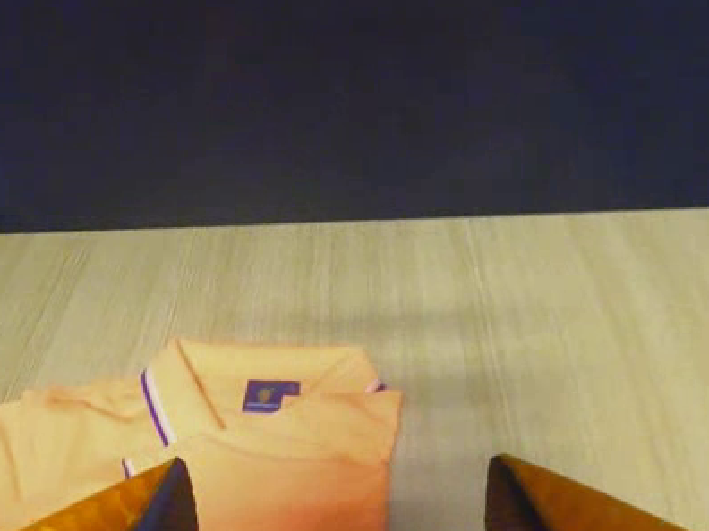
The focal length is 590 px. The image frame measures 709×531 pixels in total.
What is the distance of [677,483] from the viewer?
319mm

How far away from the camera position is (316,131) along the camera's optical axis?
45.9 centimetres

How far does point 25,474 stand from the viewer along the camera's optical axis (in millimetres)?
349

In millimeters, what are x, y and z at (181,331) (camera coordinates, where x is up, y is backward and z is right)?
(-65, -468, -146)

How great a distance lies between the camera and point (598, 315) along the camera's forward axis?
17.59 inches

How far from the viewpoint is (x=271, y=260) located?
530 millimetres

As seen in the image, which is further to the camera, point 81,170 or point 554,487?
point 81,170

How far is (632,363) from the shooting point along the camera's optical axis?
40.5cm

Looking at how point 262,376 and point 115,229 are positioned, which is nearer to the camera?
point 262,376

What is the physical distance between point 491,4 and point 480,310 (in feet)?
0.886

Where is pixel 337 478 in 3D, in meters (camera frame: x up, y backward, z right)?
(-0.157, -0.350, -0.010)

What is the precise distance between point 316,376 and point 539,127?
28.6 cm

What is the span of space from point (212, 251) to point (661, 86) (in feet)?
1.445

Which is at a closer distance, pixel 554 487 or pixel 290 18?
pixel 554 487

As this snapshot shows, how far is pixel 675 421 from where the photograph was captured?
358mm

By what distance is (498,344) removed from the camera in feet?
1.429

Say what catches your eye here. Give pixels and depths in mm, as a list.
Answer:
- black cloth wall [321,79]: 412 mm
- wooden table [607,329]: 434 mm
- chest [303,472]: 351 mm

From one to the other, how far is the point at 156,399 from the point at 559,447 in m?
0.292
